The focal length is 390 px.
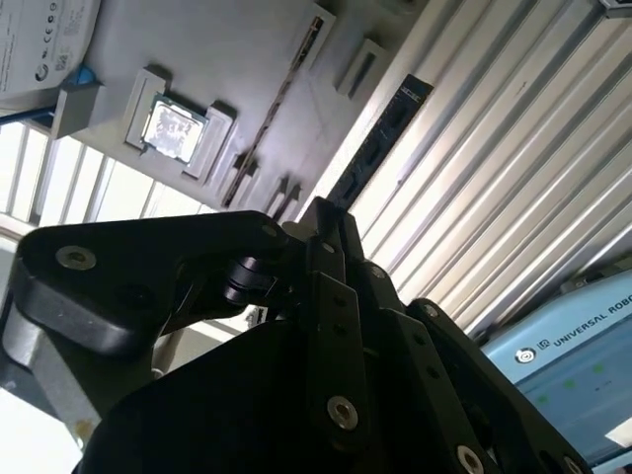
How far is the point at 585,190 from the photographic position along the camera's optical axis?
294mm

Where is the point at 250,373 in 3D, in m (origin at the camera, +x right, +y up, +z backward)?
(-0.012, -0.026, -0.072)

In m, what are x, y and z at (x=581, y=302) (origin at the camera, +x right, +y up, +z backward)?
(0.210, -0.052, -0.305)

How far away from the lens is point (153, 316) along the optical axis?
0.227ft

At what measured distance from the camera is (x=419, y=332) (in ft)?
0.31

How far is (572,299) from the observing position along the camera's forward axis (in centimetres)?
30.7

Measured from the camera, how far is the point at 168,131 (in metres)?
0.26

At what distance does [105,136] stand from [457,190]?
26.1 centimetres

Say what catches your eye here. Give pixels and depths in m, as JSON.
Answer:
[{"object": "hard drive", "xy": [39, 39], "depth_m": 0.201}]

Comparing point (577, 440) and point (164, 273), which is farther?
point (577, 440)

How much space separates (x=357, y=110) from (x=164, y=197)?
162mm

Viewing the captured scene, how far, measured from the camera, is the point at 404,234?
1.035 feet

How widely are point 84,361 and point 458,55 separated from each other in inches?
10.52

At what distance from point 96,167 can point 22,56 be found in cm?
10.7

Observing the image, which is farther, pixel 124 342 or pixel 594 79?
pixel 594 79

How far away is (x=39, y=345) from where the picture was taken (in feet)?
0.22

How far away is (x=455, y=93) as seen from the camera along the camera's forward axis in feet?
0.86
